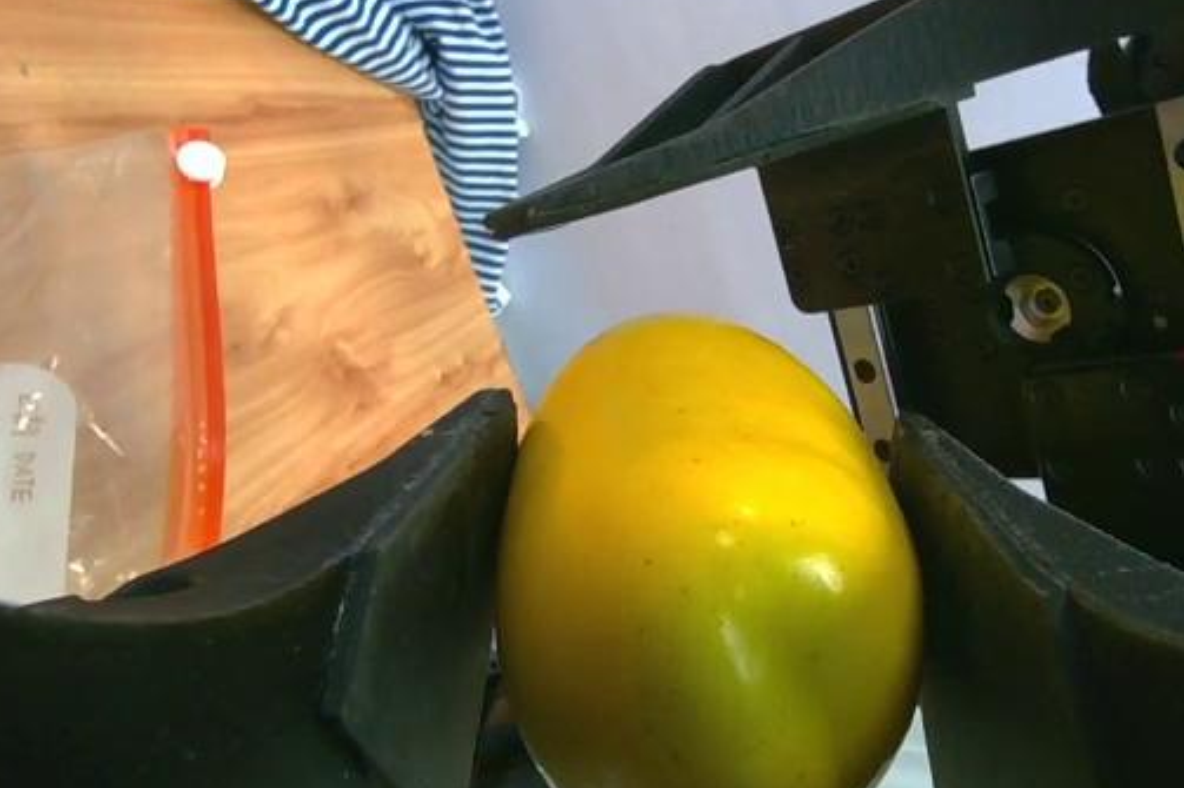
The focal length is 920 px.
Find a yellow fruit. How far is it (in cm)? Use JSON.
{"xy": [709, 589], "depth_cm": 9.3}
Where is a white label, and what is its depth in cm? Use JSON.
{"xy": [8, 415], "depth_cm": 23.7}
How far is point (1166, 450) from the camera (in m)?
0.17
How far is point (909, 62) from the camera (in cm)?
15.3
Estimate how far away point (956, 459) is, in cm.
12.2
